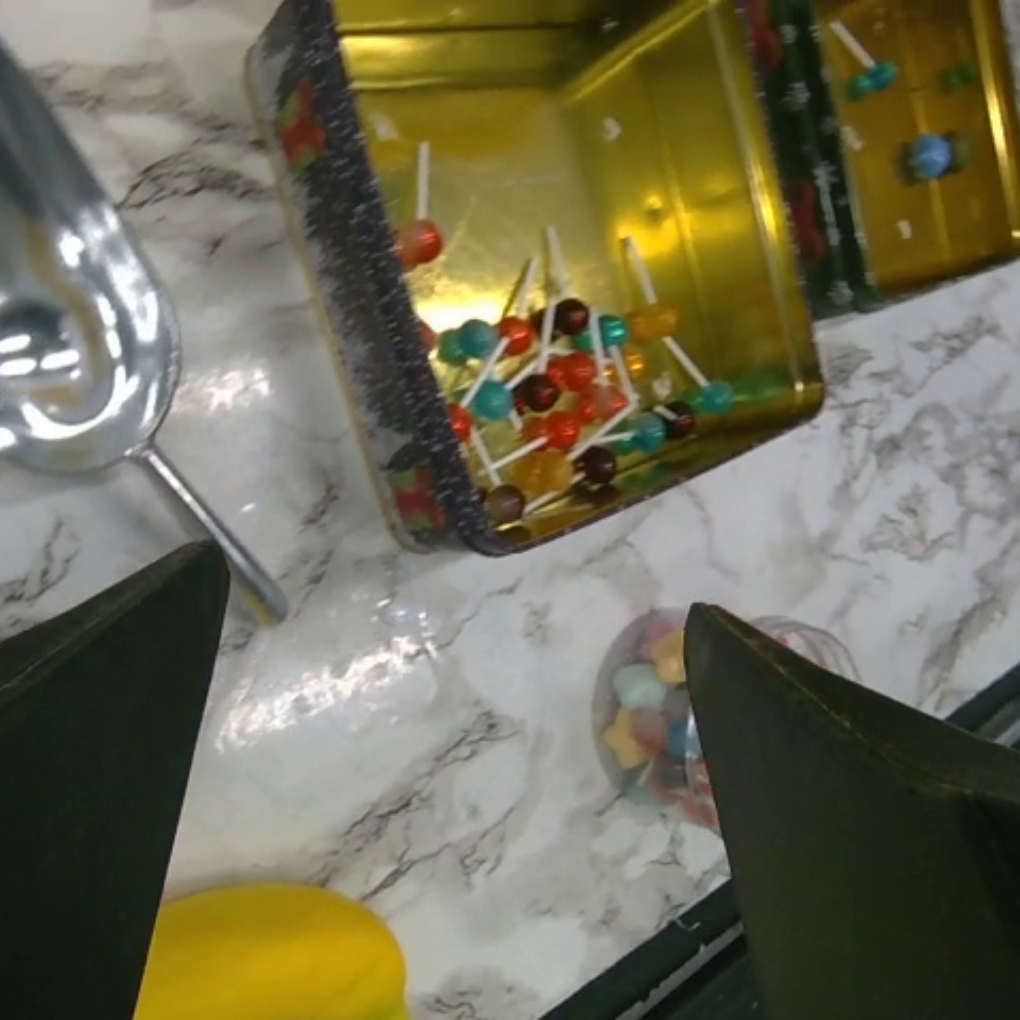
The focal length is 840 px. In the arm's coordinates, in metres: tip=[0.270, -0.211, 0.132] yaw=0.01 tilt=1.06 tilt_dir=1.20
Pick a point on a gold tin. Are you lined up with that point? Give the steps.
Gold tin: pixel (603, 122)
Spot straight below the gripper: (257, 608)
Gap right in the image ≈ 0.136 m
Gap up in the image ≈ 0.186 m
Image right, in the arm's axes = (cos(yaw), sin(yaw)) = (cos(0.01), sin(0.01)) = (1.000, 0.010)
Image up, in the arm's axes = (-sin(yaw), cos(yaw)) = (-0.010, 1.000)
Move = gap right × image right + gap up × image up = 0.136 × (1.000, 0.010) + 0.186 × (-0.010, 1.000) = (0.134, 0.187) m
Goal = tip + move = (0.270, -0.211) + (0.134, 0.187) = (0.404, -0.024) m
Distance to move = √(0.134² + 0.187²) = 0.230 m
Lined up (within 0.02 m)? 0.230 ≥ 0.02, so no
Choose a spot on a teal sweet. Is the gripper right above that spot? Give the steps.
Teal sweet: pixel (637, 686)
Spot straight below the gripper: (257, 608)
Gap right in the image ≈ 0.143 m
Gap up in the image ≈ -0.032 m
Image right, in the arm's axes = (cos(yaw), sin(yaw)) = (cos(0.01), sin(0.01)) = (1.000, 0.010)
Image up, in the arm's axes = (-sin(yaw), cos(yaw)) = (-0.010, 1.000)
Move = gap right × image right + gap up × image up = 0.143 × (1.000, 0.010) + (-0.032) × (-0.010, 1.000) = (0.143, -0.031) m
Goal = tip + move = (0.270, -0.211) + (0.143, -0.031) = (0.413, -0.242) m
Distance to move = √(0.143² + (-0.031)²) = 0.146 m
Lined up (within 0.02 m)? 0.146 ≥ 0.02, so no
